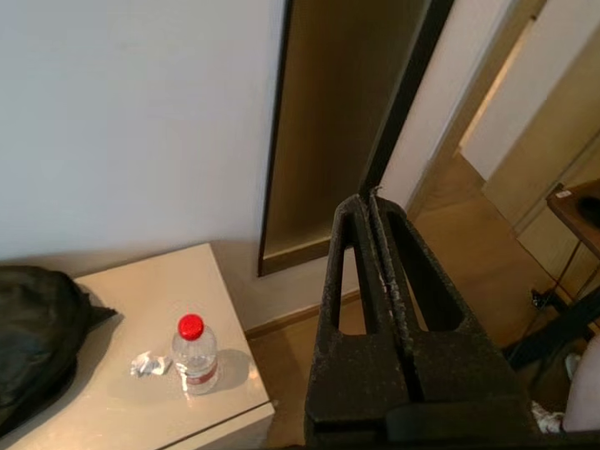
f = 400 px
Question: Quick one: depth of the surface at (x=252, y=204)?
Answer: approx. 886 mm

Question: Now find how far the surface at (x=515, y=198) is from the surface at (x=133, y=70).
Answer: approx. 2239 mm

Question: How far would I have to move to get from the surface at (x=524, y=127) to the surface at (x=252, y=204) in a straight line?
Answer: approx. 1785 mm

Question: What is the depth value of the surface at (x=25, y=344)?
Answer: approx. 608 mm

